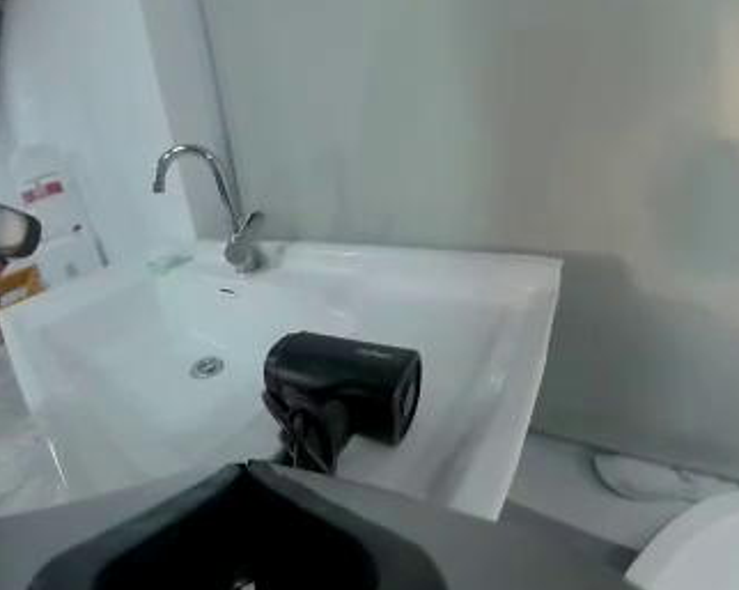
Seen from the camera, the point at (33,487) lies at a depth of 0.865 meters.
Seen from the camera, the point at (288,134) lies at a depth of 0.685 meters.
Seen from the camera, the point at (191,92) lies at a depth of 0.686 meters.
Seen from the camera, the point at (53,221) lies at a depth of 1.084 meters.
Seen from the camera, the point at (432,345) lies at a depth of 0.409 meters.
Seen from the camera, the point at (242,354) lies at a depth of 0.595 meters.
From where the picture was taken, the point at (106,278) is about 0.697 meters away.
